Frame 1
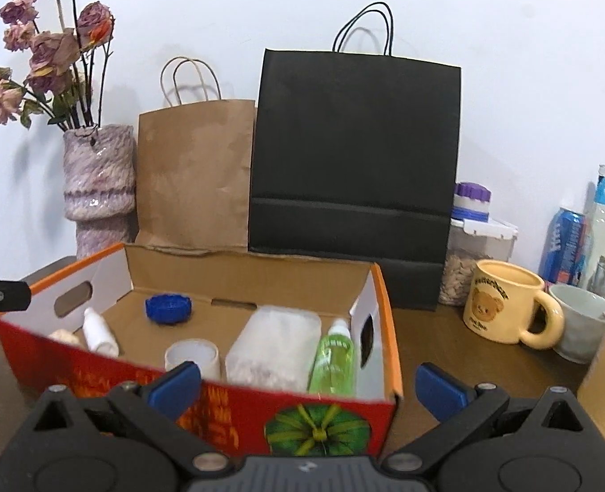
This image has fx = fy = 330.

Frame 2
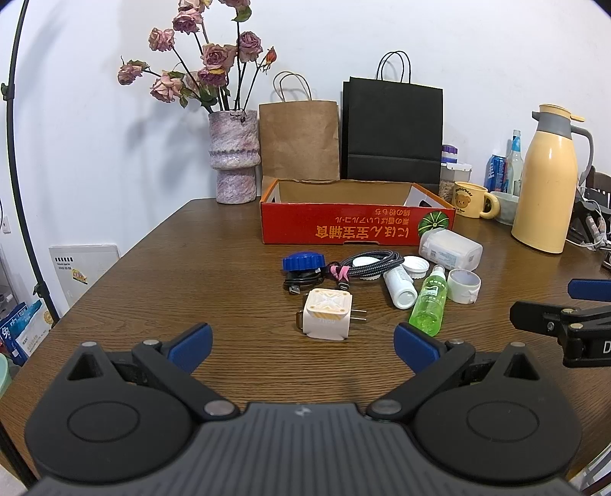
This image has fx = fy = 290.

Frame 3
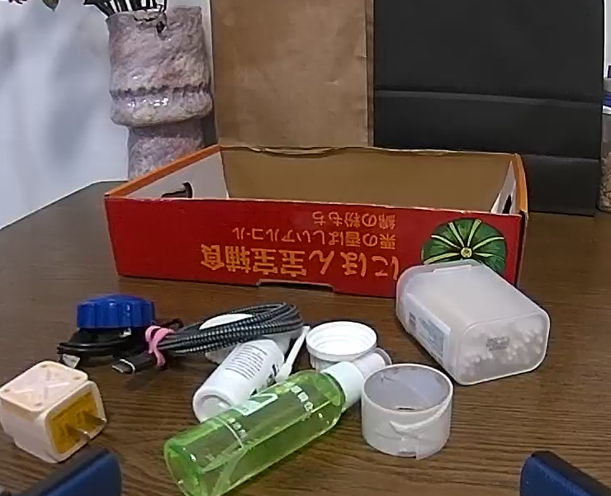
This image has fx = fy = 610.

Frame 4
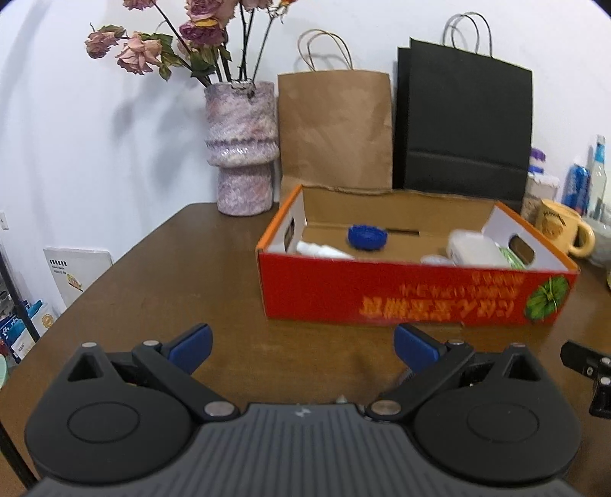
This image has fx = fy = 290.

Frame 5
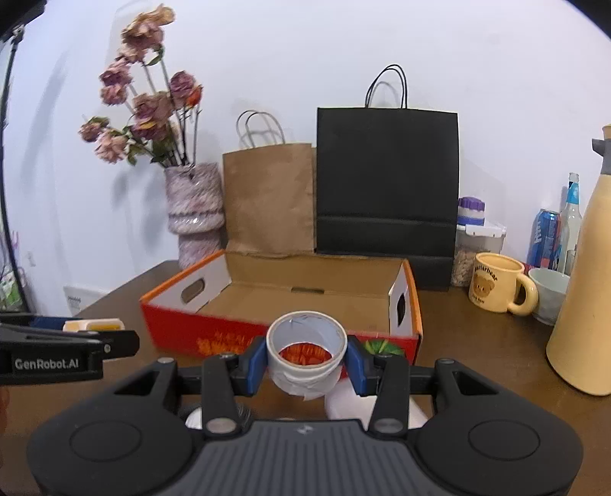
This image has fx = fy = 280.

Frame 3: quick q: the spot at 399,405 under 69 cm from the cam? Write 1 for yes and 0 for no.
1

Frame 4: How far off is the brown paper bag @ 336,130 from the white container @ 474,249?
30.9 cm.

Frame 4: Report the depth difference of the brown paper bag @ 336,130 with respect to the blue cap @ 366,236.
9.3 cm.

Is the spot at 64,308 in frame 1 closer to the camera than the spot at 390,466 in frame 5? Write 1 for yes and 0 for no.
0

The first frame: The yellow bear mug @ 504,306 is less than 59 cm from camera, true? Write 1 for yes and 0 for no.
1

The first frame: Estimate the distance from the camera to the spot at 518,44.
40.9 cm.

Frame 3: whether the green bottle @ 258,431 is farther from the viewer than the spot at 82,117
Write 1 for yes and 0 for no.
0

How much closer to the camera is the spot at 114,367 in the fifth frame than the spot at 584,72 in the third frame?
30.0 cm.

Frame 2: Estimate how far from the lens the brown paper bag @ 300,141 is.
69.8 cm.

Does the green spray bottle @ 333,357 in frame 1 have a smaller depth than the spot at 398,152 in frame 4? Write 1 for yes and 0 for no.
1

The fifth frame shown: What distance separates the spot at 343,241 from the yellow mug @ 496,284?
28.4 cm.

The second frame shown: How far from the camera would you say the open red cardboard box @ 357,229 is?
45.6 cm.

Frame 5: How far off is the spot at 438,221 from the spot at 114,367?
55.4 cm.

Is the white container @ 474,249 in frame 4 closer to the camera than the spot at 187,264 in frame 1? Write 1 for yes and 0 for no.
1

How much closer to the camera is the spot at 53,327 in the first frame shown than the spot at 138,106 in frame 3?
46.9 cm.

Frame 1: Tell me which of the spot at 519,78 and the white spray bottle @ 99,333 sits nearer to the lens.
The white spray bottle @ 99,333.

